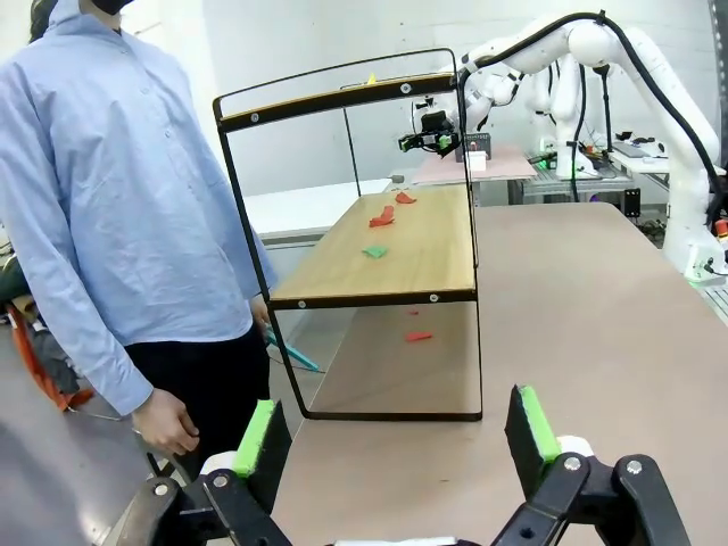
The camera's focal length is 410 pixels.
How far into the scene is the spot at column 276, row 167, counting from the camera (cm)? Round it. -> 236cm.
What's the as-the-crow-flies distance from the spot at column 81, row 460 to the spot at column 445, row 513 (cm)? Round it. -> 194cm.
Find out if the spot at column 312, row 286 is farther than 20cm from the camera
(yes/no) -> Yes.
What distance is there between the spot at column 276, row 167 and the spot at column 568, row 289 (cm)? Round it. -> 205cm.
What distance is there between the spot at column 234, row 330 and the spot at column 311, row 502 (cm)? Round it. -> 39cm.
